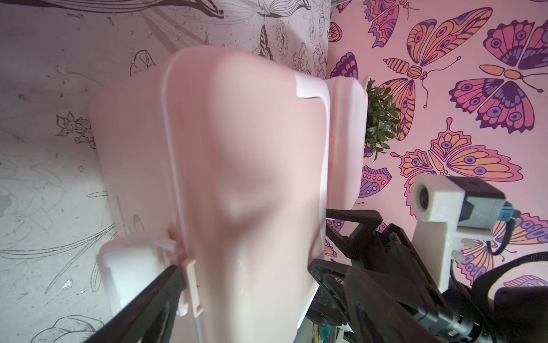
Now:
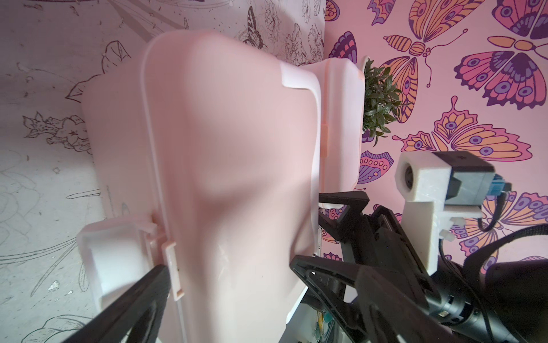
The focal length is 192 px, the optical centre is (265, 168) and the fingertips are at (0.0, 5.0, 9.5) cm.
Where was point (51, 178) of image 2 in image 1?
[75, 176]
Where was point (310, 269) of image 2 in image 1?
[327, 273]
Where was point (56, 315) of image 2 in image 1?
[66, 315]
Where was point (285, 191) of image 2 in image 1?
[298, 206]
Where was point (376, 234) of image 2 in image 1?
[386, 248]
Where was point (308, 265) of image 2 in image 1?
[325, 268]
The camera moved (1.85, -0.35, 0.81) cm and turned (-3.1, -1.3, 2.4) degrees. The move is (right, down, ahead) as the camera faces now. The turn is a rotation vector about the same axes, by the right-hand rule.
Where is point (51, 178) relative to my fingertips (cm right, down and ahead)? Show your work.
Same point in image 1: (75, 176)
Lens distortion: small
With the camera's turn undone = (75, 176) rotated by (3.1, 1.3, -2.4) degrees = (84, 173)
Parallax in x = 84 - 51 = 33 px
Pixels from centre = 84 - 265 = -181 px
Depth = (focal length * move right - pixels from centre * move ahead) / parallax = (192 * 1.85 - (-181) * 0.81) / 33 = (355.2 - (-146.61)) / 33 = 501.81 / 33 = 15.2 cm
Right of the camera = (x - centre x) * depth / focal length = (51 - 265) * 15.2 / 192 = -16.9 cm
Down from the camera = (y - centre y) * depth / focal length = (178 - 168) * 15.2 / 192 = 0.8 cm
From the fingertips = (right, down, depth) - fingertips = (-16.9, 0.8, 15.2) - (0.0, 5.0, 9.5) = (-16.9, -4.2, 5.7) cm
If I closed now, would that point be between the fingertips? no
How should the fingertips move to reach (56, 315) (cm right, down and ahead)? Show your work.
Same point in image 1: (66, 315)
Lens distortion: small
With the camera's turn undone = (66, 315) rotated by (3.1, 1.3, -2.4) degrees = (88, 304)
Parallax in x = 88 - 56 = 32 px
Pixels from centre = 88 - 265 = -177 px
Depth = (focal length * move right - pixels from centre * move ahead) / parallax = (192 * 1.85 - (-177) * 0.81) / 32 = (355.2 - (-143.37)) / 32 = 498.57 / 32 = 15.6 cm
Right of the camera ≈ -17.0 cm
Down from the camera ≈ 11.3 cm
From the fingertips = (right, down, depth) - fingertips = (-17.0, 11.3, 15.6) - (0.0, 5.0, 9.5) = (-17.0, 6.3, 6.1) cm
If I closed now, would that point be between the fingertips? no
